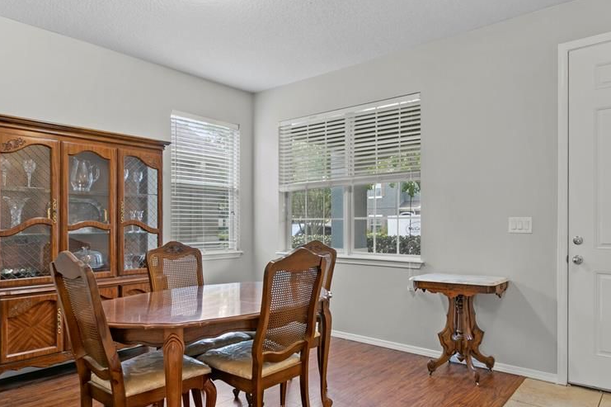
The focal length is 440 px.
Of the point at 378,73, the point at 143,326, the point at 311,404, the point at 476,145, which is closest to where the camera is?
the point at 143,326

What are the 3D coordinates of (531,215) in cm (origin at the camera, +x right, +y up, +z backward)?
(173, -9, -322)

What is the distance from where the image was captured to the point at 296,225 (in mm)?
5062

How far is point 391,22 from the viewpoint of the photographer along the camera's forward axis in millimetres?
3525

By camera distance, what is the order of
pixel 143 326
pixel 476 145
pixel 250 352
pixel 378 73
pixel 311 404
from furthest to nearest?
pixel 378 73 → pixel 476 145 → pixel 311 404 → pixel 250 352 → pixel 143 326

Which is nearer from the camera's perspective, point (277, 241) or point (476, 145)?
point (476, 145)

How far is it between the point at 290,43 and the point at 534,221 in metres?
2.53

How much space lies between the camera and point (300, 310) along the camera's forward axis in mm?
2245

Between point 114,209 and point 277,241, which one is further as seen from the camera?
point 277,241

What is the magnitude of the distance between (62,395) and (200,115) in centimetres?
299

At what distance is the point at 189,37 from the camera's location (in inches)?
155

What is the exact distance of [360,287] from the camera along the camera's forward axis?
433 centimetres

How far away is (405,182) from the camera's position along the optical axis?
160 inches

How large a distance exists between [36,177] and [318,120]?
260cm

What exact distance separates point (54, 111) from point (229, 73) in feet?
5.48

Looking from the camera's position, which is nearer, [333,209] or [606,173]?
[606,173]

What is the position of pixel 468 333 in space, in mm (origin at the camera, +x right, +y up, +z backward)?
(1233, -983, -3179)

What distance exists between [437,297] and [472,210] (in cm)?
81

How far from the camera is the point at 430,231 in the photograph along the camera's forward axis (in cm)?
382

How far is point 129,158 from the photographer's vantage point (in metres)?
4.00

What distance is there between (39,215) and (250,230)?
2338 millimetres

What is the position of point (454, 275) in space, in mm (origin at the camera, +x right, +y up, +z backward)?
(1232, -591, -3507)

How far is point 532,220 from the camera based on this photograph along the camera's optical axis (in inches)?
126
